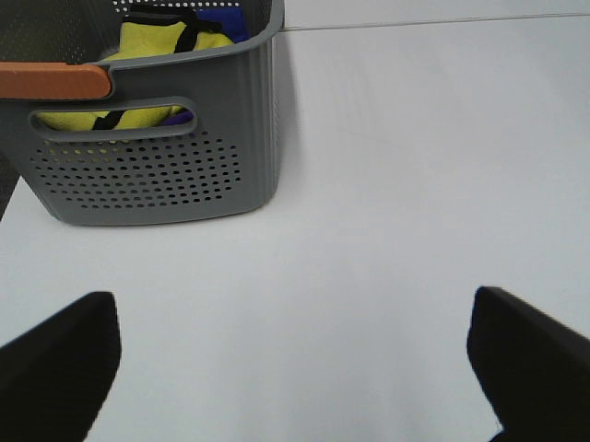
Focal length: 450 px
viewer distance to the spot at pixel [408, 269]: 0.394 m
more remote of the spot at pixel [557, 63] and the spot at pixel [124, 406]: The spot at pixel [557, 63]
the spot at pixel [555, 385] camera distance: 0.087 m
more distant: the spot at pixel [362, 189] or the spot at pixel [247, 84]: The spot at pixel [362, 189]
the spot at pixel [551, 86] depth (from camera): 0.551 m
